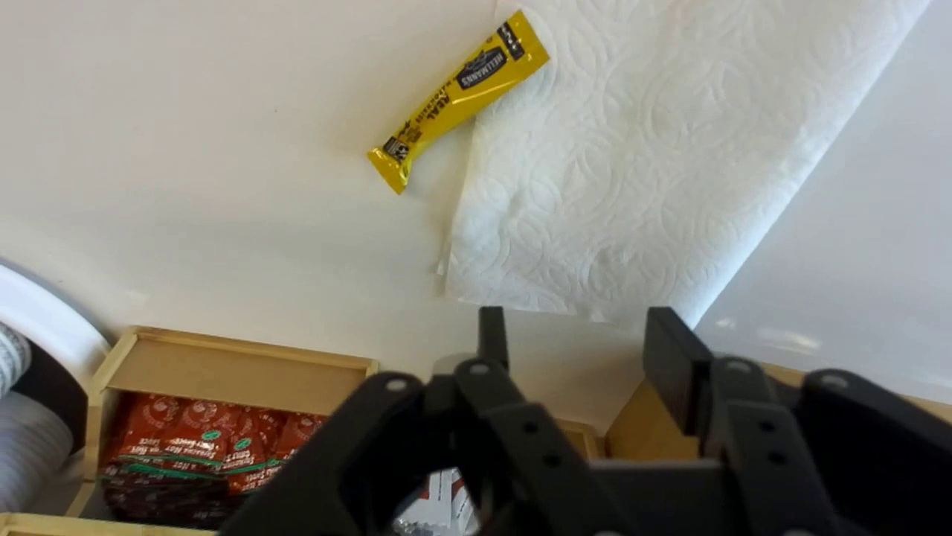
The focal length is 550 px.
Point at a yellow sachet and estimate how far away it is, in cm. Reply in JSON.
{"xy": [510, 56], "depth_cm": 24.8}
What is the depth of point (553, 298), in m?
0.344
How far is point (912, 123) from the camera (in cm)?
28.0
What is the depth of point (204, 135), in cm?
28.0
